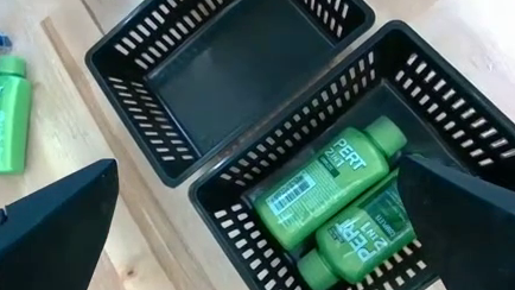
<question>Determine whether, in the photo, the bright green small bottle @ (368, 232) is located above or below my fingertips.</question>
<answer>Below</answer>
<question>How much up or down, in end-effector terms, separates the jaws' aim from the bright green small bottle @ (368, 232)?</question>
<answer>0.081 meters down</answer>
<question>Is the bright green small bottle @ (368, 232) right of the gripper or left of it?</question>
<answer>Right</answer>
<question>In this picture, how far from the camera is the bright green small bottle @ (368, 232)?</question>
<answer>0.215 meters</answer>
